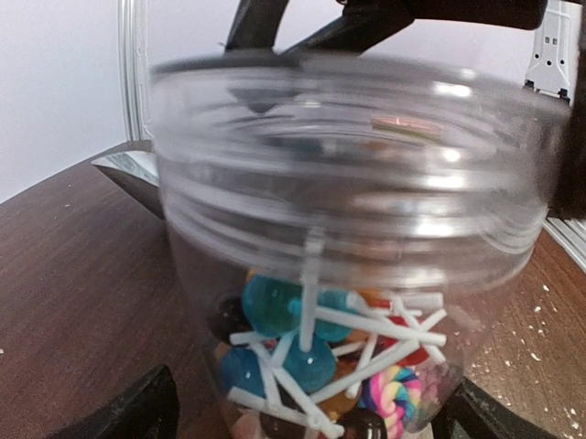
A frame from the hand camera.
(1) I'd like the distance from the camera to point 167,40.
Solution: roughly 55.0 centimeters
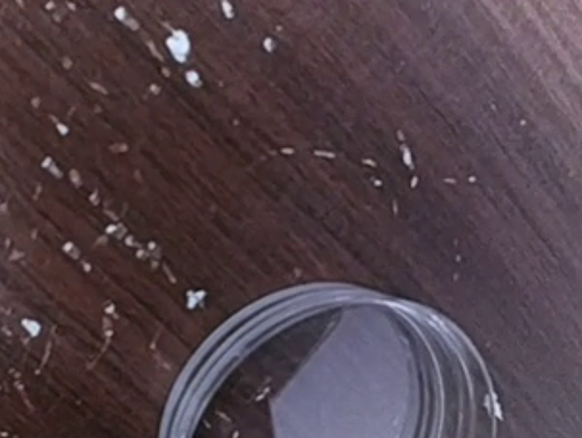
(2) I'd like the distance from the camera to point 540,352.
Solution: roughly 14.7 centimeters
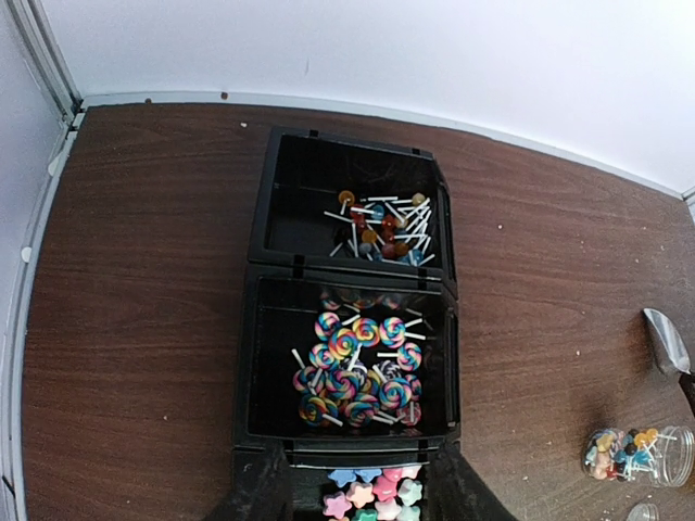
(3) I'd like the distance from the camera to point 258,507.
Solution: roughly 6.6 centimeters
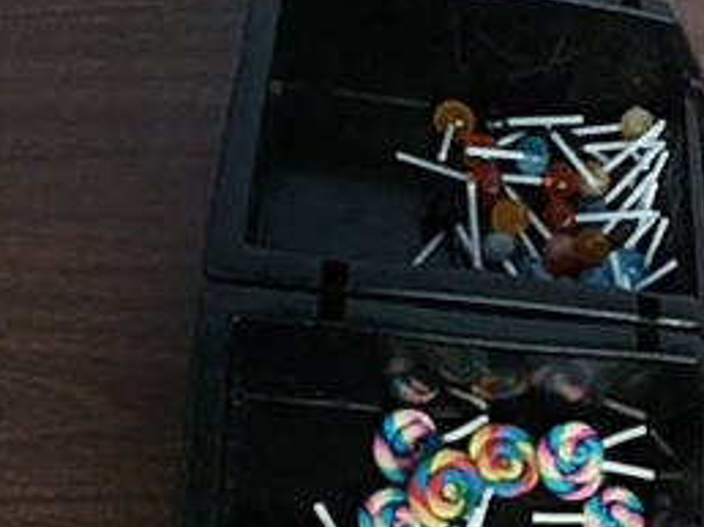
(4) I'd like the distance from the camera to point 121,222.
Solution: roughly 32.9 centimeters
